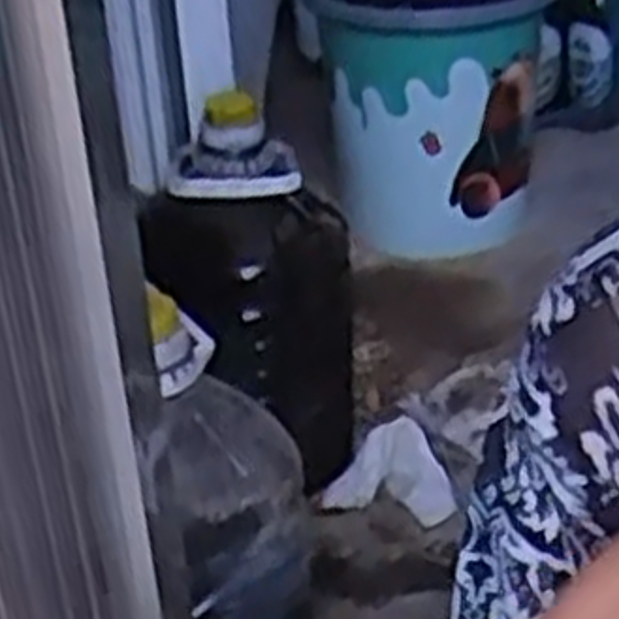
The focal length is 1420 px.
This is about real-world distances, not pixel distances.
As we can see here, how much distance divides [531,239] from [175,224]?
0.624 meters

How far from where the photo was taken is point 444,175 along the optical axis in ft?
4.740

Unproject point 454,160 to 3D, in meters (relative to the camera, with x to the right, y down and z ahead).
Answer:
(0.145, -0.147, 1.436)

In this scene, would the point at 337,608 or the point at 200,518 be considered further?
the point at 337,608

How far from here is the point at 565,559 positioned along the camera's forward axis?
0.537 meters

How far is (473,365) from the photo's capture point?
1275mm

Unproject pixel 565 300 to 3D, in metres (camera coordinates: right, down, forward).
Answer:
(0.094, -0.003, 0.520)

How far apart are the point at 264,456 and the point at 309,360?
0.292 metres

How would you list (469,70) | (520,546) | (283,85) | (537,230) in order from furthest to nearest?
(283,85)
(537,230)
(469,70)
(520,546)

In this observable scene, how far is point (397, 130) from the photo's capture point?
1.434 metres

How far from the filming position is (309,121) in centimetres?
192.4

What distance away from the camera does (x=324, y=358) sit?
110.8cm

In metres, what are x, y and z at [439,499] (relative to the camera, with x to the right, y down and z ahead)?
(0.104, 0.152, 1.129)

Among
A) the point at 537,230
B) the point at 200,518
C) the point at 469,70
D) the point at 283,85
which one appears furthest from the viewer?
the point at 283,85

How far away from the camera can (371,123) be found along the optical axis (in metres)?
1.435

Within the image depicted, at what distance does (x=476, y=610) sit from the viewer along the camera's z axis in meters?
0.601

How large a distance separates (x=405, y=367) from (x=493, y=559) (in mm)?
719

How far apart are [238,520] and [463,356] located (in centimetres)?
56.5

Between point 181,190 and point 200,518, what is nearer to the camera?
point 200,518

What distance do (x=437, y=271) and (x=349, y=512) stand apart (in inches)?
16.96

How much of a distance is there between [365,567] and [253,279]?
0.779 ft

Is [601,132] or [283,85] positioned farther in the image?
[283,85]

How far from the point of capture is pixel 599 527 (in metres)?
0.523
